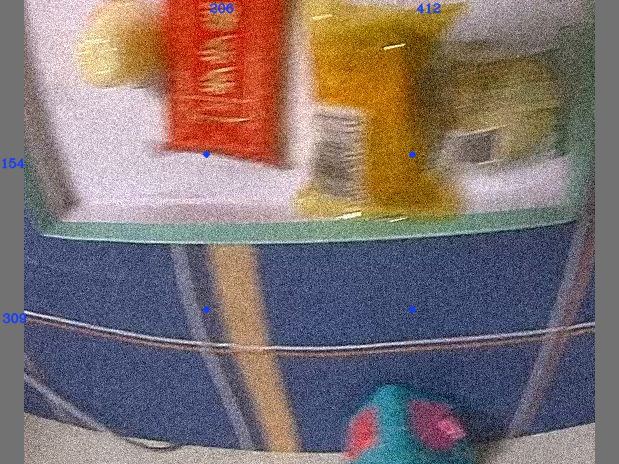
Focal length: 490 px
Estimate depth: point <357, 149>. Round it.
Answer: 18 cm
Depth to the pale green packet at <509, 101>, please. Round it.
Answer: 18 cm
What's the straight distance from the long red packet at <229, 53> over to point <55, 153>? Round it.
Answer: 13 cm
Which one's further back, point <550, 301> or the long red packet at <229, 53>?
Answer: point <550, 301>
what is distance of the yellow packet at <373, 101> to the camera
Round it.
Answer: 17 cm
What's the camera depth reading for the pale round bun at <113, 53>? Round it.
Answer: 18 cm
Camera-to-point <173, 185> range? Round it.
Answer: 26 cm
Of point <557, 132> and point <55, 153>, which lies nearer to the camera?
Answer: point <557, 132>
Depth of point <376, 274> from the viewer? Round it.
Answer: 28 cm
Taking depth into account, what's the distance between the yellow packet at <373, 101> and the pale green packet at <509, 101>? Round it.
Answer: 6 cm
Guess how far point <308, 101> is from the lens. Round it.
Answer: 22 cm
